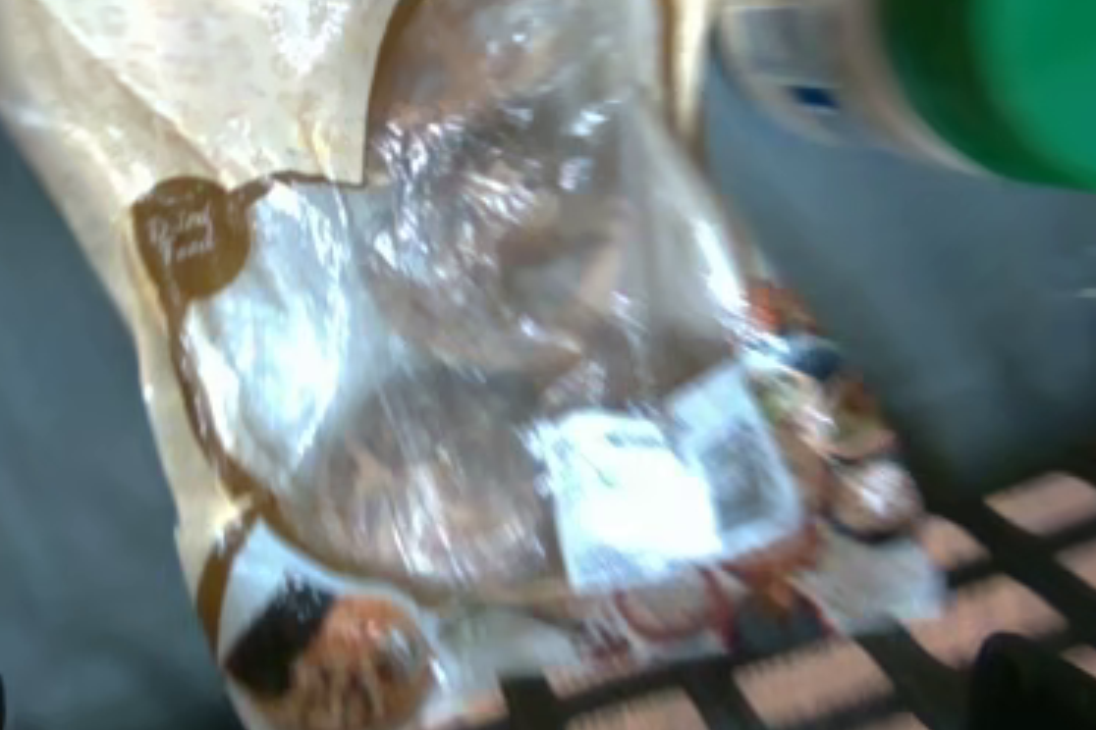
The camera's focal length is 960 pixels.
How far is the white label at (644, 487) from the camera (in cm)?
18.4
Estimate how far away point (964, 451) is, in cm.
22.8
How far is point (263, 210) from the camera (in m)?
0.182
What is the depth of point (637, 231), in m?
0.177
